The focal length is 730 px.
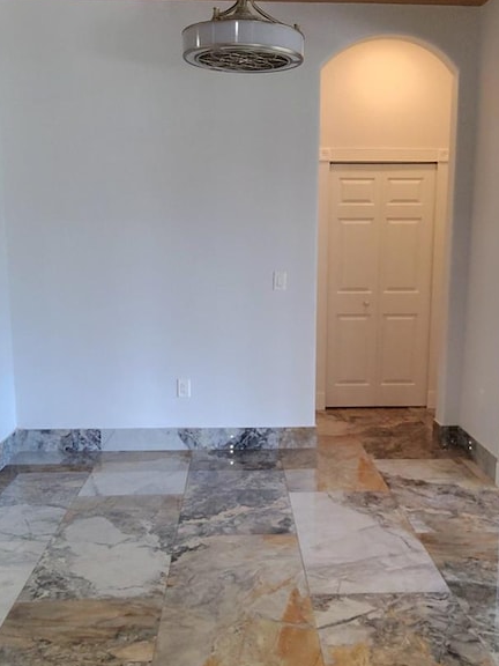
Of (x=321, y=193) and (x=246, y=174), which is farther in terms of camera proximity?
(x=321, y=193)

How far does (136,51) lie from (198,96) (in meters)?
0.45

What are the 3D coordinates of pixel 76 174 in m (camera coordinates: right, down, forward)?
(-1.08, -0.99, 4.70)

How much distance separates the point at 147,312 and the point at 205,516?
5.14 ft

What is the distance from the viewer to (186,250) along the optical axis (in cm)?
475

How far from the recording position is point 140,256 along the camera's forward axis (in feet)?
15.6

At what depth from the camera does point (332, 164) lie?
5.88 meters

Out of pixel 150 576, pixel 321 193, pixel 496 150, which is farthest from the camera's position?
pixel 321 193

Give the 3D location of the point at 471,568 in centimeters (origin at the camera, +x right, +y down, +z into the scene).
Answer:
(97, 103, 310)

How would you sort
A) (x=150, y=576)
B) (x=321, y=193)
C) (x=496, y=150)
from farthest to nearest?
1. (x=321, y=193)
2. (x=496, y=150)
3. (x=150, y=576)

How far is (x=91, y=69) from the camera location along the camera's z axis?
15.2ft

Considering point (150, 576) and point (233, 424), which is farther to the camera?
point (233, 424)

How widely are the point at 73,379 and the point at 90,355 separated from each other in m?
0.20

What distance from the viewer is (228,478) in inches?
171

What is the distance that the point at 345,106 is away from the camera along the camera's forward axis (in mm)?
5785

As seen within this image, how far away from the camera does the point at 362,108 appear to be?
19.0ft

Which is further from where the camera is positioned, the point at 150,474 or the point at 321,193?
the point at 321,193

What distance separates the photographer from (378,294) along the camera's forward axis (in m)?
6.02

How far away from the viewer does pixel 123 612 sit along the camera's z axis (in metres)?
2.79

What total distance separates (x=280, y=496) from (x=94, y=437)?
4.94 feet

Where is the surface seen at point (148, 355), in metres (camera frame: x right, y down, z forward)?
(-0.66, 0.15, 4.85)

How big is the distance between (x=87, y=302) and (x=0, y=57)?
61.5 inches

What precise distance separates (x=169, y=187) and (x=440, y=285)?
97.0 inches
